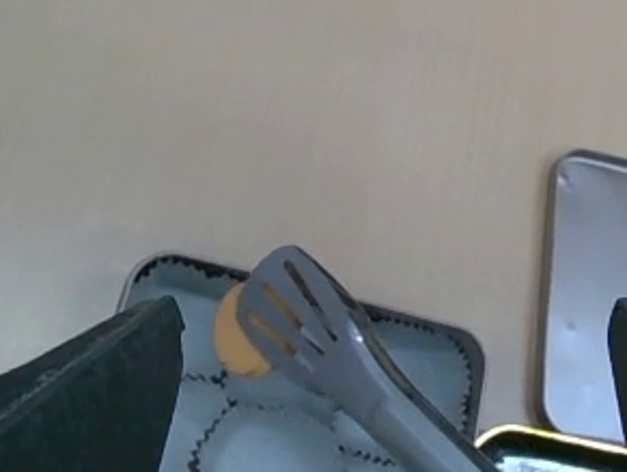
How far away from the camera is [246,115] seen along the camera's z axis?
0.492 m

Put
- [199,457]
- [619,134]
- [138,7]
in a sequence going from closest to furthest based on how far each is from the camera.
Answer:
[199,457], [138,7], [619,134]

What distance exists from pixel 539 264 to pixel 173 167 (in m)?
0.223

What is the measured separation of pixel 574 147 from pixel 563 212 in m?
0.048

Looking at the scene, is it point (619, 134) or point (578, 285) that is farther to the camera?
point (619, 134)

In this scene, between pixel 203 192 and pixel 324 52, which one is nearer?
pixel 203 192

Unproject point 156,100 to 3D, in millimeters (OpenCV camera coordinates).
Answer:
(-86, -76, 484)

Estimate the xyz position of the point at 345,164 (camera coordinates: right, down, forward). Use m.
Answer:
(0.020, -0.042, 0.497)

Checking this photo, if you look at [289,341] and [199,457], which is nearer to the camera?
[289,341]

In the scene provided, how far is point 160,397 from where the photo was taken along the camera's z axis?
0.146m

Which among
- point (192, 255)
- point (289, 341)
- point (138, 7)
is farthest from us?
point (138, 7)

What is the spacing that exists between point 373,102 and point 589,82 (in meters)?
0.155

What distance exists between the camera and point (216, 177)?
478 millimetres

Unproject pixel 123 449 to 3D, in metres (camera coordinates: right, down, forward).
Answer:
(-0.027, 0.031, 0.129)

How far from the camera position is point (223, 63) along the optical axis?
1.633 ft

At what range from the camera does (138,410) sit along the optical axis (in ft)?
0.446

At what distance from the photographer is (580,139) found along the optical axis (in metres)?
0.537

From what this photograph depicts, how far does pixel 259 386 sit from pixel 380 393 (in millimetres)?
127

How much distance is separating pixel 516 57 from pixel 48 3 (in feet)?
0.934

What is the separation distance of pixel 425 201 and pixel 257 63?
128mm

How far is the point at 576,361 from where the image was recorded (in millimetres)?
490

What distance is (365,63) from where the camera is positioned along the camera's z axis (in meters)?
0.518

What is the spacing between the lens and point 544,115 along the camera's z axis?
0.535 meters
